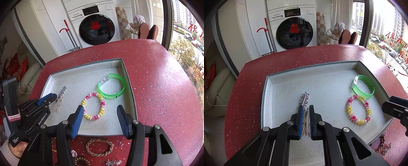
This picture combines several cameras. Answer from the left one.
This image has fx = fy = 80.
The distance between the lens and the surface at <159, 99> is 16.1 centimeters.
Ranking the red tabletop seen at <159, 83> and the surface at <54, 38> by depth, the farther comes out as the surface at <54, 38>.
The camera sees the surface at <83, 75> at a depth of 26.7 centimeters.
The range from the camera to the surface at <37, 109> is 12.2 centimeters.
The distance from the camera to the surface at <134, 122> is 7.4 centimeters.
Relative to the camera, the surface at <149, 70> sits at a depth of 21.9 centimeters.
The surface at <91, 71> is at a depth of 27.0 centimeters.
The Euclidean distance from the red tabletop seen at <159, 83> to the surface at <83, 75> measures 25.0 centimeters.
